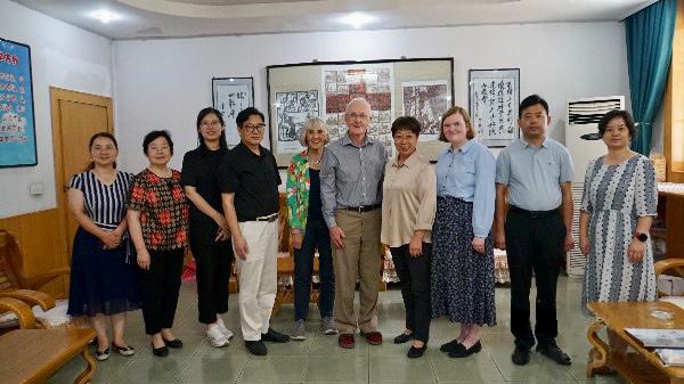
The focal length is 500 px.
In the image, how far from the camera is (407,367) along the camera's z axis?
2.76 metres

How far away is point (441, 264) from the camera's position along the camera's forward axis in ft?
9.06

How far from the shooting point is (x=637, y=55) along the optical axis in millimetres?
4719

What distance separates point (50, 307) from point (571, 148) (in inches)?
170

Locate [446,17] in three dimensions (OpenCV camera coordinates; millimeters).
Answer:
(995, -1664, 4742)

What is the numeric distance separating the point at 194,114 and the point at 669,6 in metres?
4.54

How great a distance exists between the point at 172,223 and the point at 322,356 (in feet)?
3.86

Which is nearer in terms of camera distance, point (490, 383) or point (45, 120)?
point (490, 383)

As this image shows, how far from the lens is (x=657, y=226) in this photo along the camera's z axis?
4.19 m

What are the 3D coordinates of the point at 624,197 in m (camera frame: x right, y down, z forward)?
(1.41, 0.03, 2.49)

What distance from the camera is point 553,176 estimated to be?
2.65 m

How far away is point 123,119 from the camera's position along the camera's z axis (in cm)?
533

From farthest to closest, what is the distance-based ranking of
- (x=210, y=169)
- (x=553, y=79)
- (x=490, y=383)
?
(x=553, y=79)
(x=210, y=169)
(x=490, y=383)

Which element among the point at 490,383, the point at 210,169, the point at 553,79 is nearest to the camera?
the point at 490,383

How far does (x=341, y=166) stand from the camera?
2922 millimetres

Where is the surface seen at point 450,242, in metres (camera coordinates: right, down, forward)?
(0.59, 0.27, 2.71)

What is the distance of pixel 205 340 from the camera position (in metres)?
3.28

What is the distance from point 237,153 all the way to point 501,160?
1511 mm

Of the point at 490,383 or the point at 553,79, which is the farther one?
the point at 553,79

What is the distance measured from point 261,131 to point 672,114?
3.61 metres

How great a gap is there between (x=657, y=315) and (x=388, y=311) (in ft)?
6.09

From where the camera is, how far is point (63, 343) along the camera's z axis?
7.31ft
